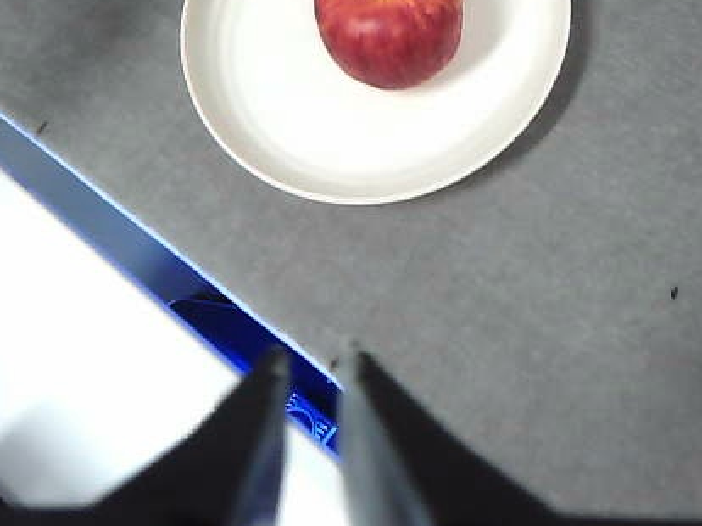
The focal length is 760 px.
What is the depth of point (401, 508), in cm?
8.7
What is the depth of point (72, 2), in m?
0.456
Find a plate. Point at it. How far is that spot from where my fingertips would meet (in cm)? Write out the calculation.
Where the fingertips would meet: at (324, 364), depth: about 13.4 cm
Plate: at (321, 134), depth: about 40.1 cm
Ahead = object depth - fingertip depth = 40.1 - 13.4 = 26.7 cm
Right of the fingertips: about -0.2 cm
Down from the fingertips: about -6.9 cm
Total distance = sqrt(ahead^2 + right^2 + down^2) = sqrt(26.7^2 + (-0.2)^2 + (-6.9)^2) = 27.6 cm
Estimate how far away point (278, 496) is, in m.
0.120
